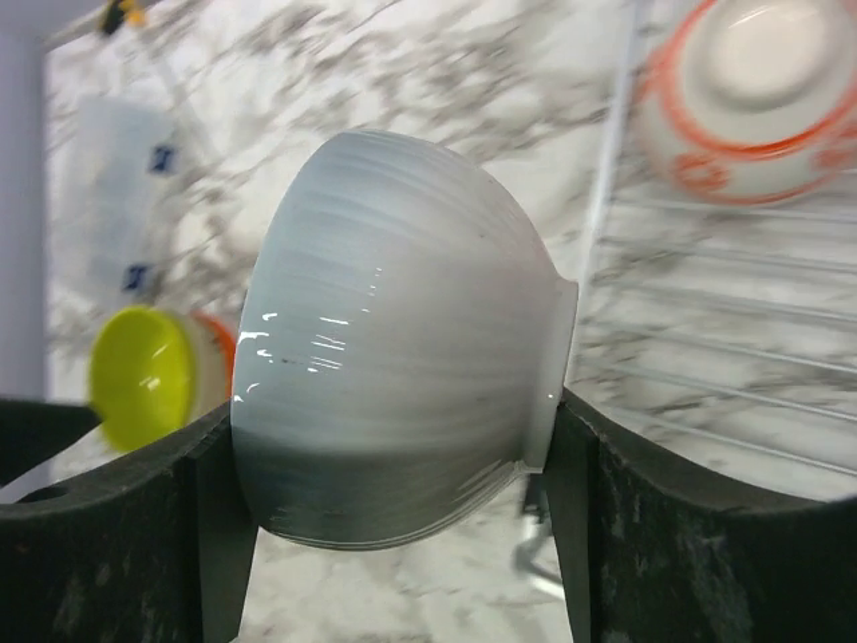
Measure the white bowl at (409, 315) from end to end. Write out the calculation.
Physical size ≈ 9.3 cm
Endpoints: (360, 548), (444, 149)
Apparent size = √((444 - 360)² + (548 - 149)²) = 408 px
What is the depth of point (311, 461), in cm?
10.4
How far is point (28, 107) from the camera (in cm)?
66.1
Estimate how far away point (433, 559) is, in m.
0.399
